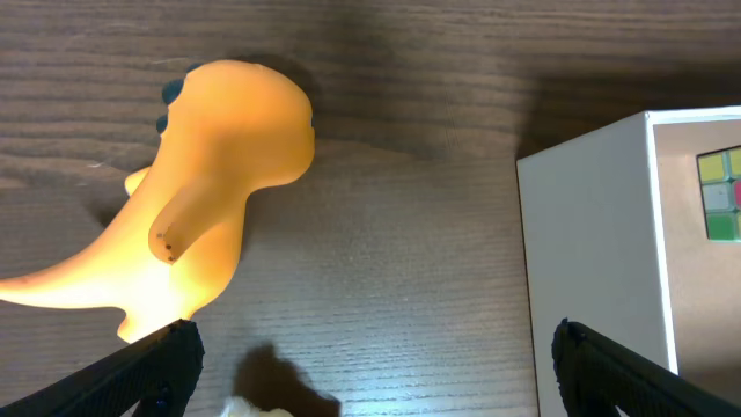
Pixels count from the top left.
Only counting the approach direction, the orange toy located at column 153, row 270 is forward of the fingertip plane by six centimetres.
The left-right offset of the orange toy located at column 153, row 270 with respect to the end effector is nine centimetres left.
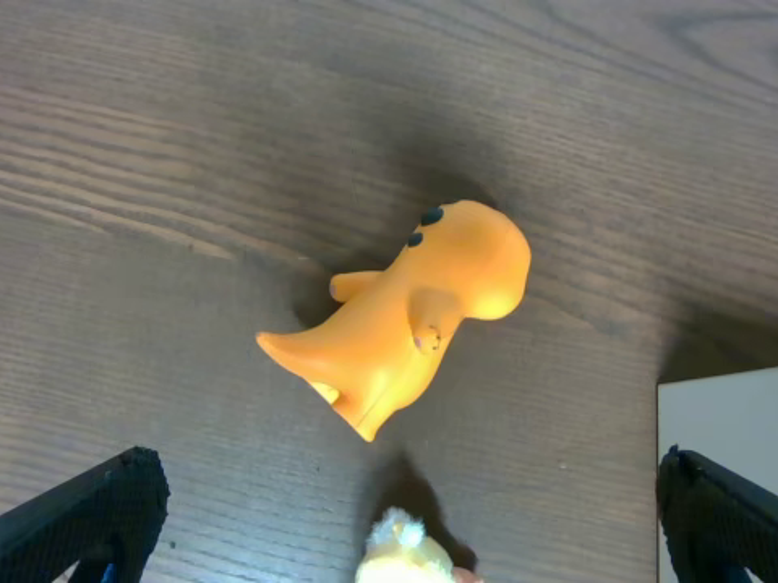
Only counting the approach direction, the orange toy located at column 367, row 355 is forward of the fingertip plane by fourteen centimetres.
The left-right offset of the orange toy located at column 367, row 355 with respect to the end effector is two centimetres left.
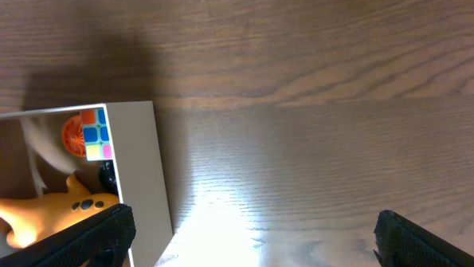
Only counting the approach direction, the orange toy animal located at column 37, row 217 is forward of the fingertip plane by fifteen centimetres.
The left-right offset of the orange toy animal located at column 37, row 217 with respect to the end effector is twenty-four centimetres left.
